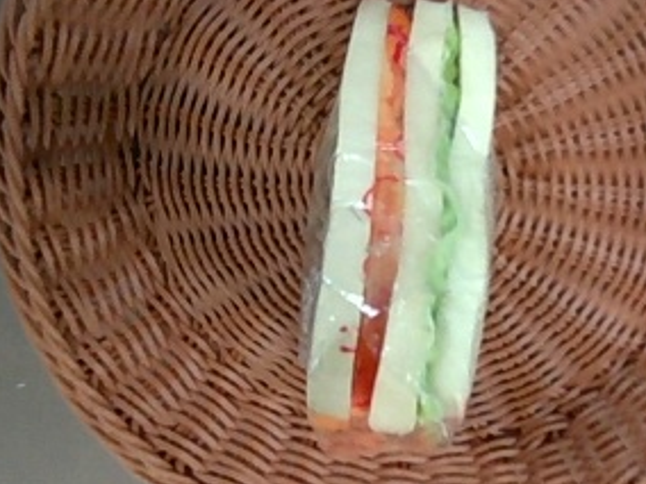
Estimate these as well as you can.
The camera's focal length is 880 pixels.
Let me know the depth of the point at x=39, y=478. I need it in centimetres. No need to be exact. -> about 42 cm
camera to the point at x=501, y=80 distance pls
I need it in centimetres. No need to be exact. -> about 31 cm
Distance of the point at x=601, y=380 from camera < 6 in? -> no
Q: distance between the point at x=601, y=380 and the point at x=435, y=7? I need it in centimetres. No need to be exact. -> about 16 cm
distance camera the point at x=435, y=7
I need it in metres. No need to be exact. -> about 0.30 m
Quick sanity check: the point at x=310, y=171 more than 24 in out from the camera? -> no
